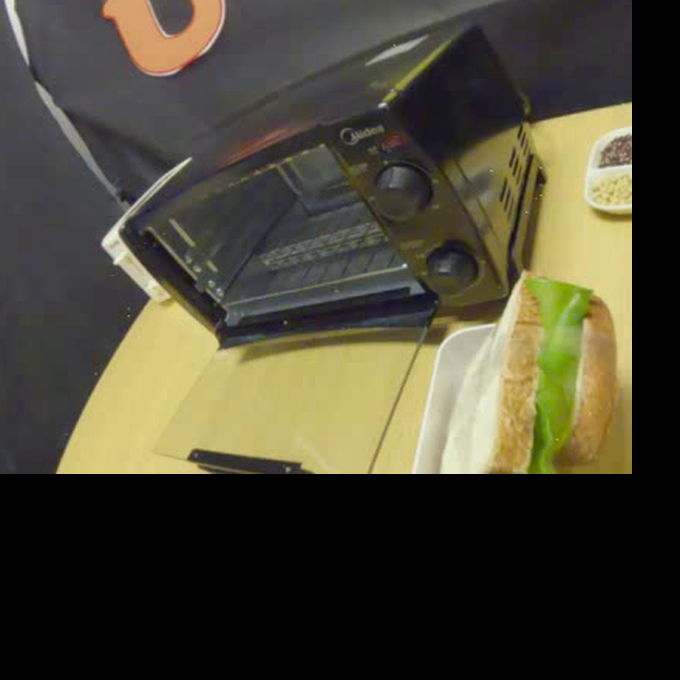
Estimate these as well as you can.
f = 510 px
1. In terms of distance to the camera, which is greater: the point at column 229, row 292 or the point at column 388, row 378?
point at column 229, row 292
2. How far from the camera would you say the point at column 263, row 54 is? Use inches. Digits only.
33.9
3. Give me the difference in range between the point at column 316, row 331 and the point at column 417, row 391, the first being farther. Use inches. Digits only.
3.8
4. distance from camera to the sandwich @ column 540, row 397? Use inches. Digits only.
6.1
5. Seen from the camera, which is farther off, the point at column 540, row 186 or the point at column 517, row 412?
point at column 540, row 186
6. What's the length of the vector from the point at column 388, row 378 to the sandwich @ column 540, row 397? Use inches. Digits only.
9.2
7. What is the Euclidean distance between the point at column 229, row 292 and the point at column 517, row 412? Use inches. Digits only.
16.5
